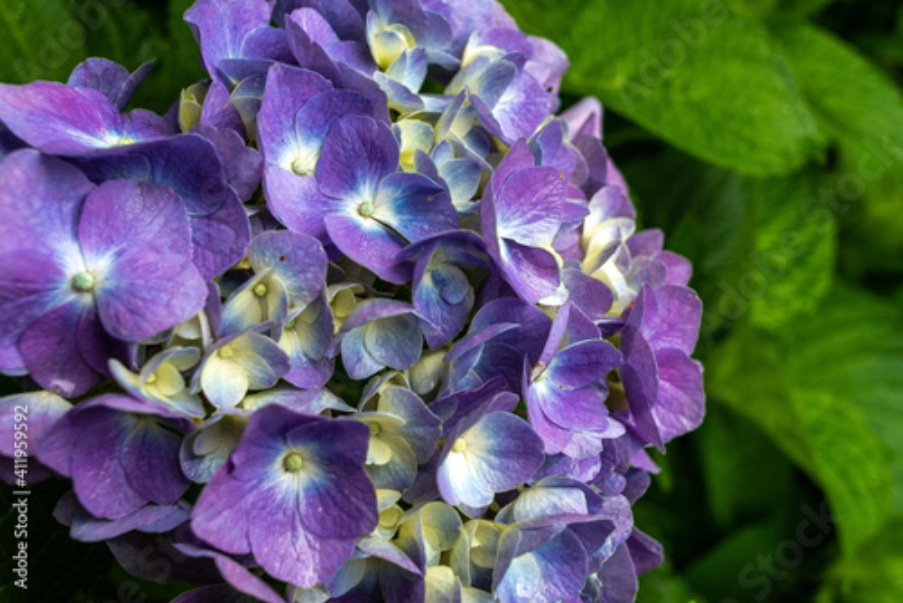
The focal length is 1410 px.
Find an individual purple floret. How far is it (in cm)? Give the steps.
Position in the image: (291, 495)
Opposite edges: (221, 549), (367, 434)
Span in pixels = sqrt((367 - 221)^2 + (549 - 434)^2) = 186 px
Physical span ≈ 3.2 cm
Distance from the camera = focal length * physical span / span in pixels = 1410 * 3.2 / 186 = 24.3 cm
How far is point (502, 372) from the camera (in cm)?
26.3
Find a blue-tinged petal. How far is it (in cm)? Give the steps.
Position in the image: (139, 259)
Opposite edges: (120, 181), (158, 331)
Span in pixels = sqrt((158 - 120)^2 + (331 - 181)^2) = 155 px
Physical span ≈ 2.6 cm
Distance from the camera = focal length * physical span / span in pixels = 1410 * 2.6 / 155 = 23.7 cm
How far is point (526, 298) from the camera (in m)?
0.257
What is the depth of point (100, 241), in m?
0.237
